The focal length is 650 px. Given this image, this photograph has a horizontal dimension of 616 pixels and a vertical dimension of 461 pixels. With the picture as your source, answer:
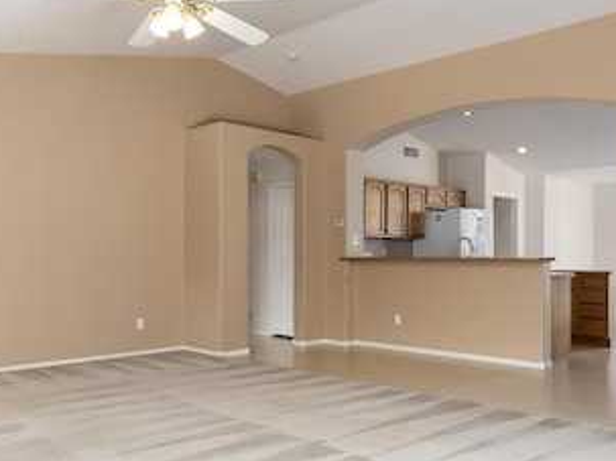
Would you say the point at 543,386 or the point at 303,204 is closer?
the point at 543,386

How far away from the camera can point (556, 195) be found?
1129 centimetres

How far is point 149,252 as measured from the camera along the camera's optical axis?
23.2 feet

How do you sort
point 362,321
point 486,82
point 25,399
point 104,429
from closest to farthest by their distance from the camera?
point 104,429 → point 25,399 → point 486,82 → point 362,321

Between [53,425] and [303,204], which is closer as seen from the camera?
[53,425]

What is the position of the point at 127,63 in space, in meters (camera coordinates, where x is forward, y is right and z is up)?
(6.94, -1.86, 1.72)

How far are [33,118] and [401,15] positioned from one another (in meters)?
3.60

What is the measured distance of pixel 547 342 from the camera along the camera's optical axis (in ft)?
19.9

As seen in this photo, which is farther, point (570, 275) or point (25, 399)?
point (570, 275)

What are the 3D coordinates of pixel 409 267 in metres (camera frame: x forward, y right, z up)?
(7.20, 1.15, -0.41)

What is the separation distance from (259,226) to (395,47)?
131 inches

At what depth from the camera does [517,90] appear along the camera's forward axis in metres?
6.05

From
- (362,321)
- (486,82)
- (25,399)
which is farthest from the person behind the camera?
(362,321)

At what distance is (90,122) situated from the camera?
6.70m

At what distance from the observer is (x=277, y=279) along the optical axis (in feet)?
28.6

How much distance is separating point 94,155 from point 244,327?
2.36 metres

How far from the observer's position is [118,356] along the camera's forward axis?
681cm

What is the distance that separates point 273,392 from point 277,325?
3.59 metres

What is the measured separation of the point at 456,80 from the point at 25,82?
4162mm

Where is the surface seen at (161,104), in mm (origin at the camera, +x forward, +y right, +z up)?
(7193, -1568, 1356)

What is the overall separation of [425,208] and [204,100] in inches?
156

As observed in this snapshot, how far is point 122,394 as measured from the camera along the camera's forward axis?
5091 mm

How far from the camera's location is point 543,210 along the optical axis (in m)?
11.1
